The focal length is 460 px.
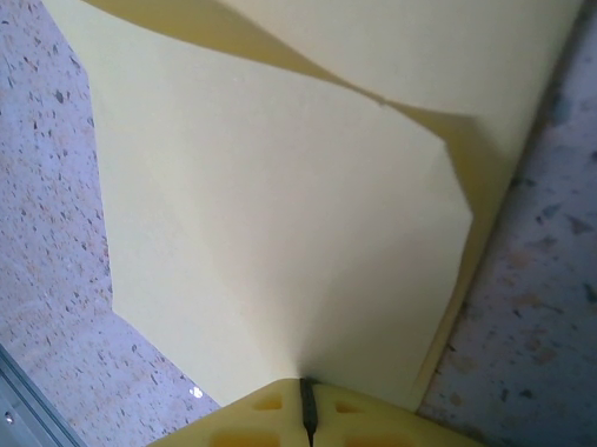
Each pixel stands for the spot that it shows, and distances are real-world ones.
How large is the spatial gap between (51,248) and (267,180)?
124mm

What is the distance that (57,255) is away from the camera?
164 millimetres

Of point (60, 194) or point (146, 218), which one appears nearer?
point (146, 218)

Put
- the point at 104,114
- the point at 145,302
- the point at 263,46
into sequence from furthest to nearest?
the point at 145,302 → the point at 104,114 → the point at 263,46

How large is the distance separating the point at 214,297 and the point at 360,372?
0.039 meters

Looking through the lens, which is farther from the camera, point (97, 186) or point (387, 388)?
point (97, 186)

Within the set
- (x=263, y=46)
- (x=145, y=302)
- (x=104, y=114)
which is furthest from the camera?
(x=145, y=302)

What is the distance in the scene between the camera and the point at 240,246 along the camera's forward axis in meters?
0.088

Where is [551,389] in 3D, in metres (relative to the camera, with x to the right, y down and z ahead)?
(0.033, 0.022, 0.058)

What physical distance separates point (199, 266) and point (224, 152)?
1.24 inches

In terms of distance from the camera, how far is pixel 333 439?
66mm

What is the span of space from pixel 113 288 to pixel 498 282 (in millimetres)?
116

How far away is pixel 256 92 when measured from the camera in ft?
0.233

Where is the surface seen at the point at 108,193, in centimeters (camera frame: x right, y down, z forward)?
(-4.9, -0.8, 12.0)

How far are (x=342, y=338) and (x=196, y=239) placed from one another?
39 mm

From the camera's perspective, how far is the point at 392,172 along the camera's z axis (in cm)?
6.0

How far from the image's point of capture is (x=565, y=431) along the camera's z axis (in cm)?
5.9

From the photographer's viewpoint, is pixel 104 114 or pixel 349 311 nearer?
pixel 349 311

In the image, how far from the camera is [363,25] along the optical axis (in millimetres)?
56

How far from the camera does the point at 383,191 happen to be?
62mm

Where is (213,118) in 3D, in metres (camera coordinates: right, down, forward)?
(-0.014, -0.018, 0.080)

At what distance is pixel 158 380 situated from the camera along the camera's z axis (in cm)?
14.3

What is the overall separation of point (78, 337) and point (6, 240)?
2.25 inches
